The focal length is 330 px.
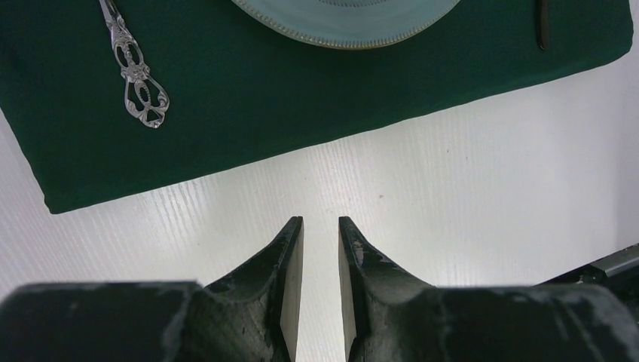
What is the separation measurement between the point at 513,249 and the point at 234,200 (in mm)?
273

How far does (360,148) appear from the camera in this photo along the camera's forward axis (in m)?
0.255

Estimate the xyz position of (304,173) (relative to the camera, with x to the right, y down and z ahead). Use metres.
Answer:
(-0.016, -0.006, 0.248)

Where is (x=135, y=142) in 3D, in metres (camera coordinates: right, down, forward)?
(-0.120, -0.025, 0.206)

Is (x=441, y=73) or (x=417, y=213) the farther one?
(x=417, y=213)

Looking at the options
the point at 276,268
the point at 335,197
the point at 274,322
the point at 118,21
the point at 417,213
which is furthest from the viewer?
the point at 417,213

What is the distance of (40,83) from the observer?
7.33 inches

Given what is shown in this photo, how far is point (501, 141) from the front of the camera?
11.34 inches

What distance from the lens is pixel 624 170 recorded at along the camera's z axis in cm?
33.7

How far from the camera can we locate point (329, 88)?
9.05 inches

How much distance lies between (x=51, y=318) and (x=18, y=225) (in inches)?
9.73

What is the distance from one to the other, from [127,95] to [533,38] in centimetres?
30.4

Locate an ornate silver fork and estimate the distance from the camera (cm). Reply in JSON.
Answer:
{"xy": [136, 75], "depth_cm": 19.8}

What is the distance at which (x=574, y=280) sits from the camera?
35.7cm

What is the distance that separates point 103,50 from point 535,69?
1.029ft

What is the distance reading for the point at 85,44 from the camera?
18.8 cm

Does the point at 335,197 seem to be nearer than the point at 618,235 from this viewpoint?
Yes

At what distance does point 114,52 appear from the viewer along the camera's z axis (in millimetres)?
193
